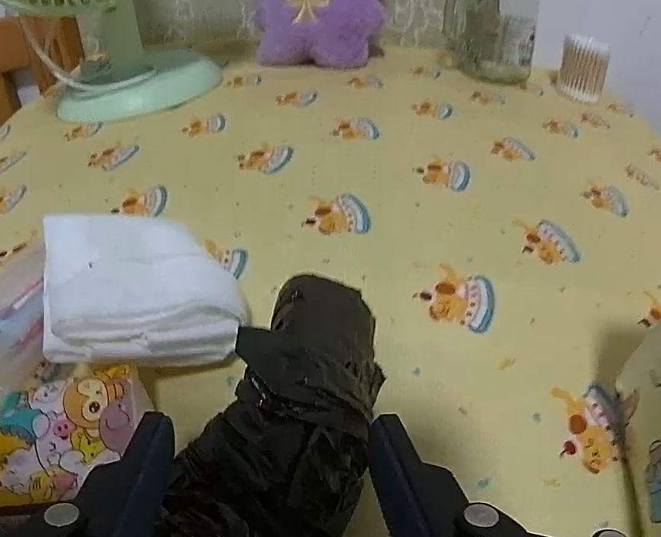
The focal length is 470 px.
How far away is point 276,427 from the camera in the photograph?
0.116m

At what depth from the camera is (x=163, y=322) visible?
0.476 ft

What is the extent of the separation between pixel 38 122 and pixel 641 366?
0.503 meters

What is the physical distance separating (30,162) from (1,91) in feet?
1.319

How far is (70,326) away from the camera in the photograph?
132mm

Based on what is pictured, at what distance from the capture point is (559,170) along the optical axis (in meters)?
0.305

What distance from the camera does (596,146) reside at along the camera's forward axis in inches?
13.78

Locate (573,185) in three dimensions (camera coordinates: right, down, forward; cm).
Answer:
(17.0, -6.0, 29.1)

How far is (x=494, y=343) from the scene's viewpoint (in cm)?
18.5

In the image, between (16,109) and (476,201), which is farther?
(16,109)

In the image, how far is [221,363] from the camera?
173mm

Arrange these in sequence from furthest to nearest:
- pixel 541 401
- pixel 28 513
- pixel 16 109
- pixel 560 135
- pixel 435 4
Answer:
pixel 16 109, pixel 435 4, pixel 560 135, pixel 541 401, pixel 28 513

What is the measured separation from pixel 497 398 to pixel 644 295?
0.400ft

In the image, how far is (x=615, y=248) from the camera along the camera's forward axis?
0.785ft

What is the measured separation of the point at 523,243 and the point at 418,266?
67 millimetres

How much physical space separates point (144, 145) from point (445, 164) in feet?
0.713

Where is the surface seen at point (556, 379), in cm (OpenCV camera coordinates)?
(9.3, 4.3, 17.0)

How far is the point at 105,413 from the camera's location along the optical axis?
12.6 centimetres

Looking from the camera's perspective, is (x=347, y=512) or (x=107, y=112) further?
(x=107, y=112)

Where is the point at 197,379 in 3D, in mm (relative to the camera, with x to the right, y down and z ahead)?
(-49, 42, 167)

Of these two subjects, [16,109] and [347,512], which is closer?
[347,512]

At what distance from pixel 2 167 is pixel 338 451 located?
0.361 m

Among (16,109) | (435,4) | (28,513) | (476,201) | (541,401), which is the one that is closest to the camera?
(28,513)
